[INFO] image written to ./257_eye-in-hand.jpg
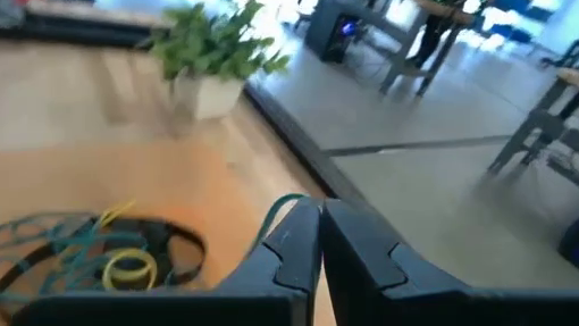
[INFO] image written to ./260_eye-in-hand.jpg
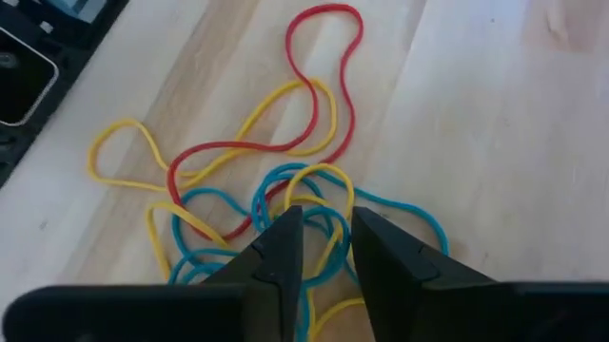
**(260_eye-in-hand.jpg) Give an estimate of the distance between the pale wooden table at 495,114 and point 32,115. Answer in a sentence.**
The 3D distance between the pale wooden table at 495,114 and point 32,115 comes to 0.23 meters.

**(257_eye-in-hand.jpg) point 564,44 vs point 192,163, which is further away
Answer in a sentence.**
Between point 564,44 and point 192,163, the more distant from the lens is point 564,44.

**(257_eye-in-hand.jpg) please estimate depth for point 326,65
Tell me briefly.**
By my estimate, point 326,65 is 3.59 meters from the camera.

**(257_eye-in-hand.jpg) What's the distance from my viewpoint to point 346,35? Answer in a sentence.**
The estimated depth of point 346,35 from the camera is 3.53 meters.

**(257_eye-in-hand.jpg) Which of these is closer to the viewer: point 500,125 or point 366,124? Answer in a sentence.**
In the depth comparison of point 500,125 and point 366,124, the closer one is point 366,124.

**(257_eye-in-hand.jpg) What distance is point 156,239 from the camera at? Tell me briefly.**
Along the camera's viewing axis, point 156,239 is 0.28 meters out.

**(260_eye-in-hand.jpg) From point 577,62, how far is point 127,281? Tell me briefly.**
The distance separating point 577,62 and point 127,281 is roughly 0.21 meters.

